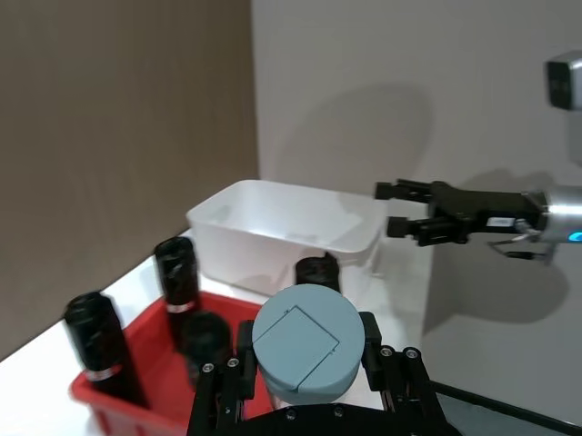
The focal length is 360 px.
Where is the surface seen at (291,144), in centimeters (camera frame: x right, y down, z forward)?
(-0.3, -18.1, 95.3)

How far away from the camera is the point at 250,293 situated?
0.577m

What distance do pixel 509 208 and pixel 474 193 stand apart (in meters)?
0.038

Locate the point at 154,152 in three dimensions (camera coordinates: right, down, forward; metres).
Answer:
(-0.250, -0.110, 0.646)

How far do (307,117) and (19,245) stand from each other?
2.162 ft

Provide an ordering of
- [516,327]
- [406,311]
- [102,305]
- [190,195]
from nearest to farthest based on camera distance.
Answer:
[102,305] → [406,311] → [190,195] → [516,327]

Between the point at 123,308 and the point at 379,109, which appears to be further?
the point at 379,109

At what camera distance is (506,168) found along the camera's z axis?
0.775m

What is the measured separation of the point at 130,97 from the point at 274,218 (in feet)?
1.098

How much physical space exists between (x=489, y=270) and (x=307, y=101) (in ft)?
2.016

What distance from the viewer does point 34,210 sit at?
46.5 cm

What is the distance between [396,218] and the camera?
12.73 inches

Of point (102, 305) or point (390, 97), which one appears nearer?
point (102, 305)

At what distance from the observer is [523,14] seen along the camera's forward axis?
0.663m

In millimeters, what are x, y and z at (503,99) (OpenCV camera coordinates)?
(432, -233, 728)

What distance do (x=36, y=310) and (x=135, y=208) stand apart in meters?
0.212

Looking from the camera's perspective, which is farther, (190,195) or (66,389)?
(190,195)

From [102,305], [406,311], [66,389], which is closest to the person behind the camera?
[102,305]

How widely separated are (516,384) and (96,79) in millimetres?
1209

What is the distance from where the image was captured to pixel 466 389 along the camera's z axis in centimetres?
104.2

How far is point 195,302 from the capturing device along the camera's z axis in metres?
0.426

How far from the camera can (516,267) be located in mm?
852

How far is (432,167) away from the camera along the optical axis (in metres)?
0.835
